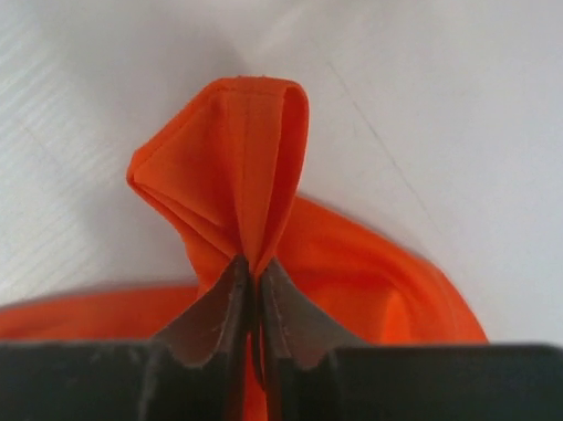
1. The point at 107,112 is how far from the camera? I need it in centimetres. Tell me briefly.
Seen from the camera, the point at 107,112 lies at a depth of 15.7 centimeters.
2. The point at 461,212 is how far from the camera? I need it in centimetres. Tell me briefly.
Seen from the camera, the point at 461,212 lies at a depth of 21.6 centimeters.
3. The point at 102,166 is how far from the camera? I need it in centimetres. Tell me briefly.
Seen from the camera, the point at 102,166 lies at a depth of 16.0 centimeters.
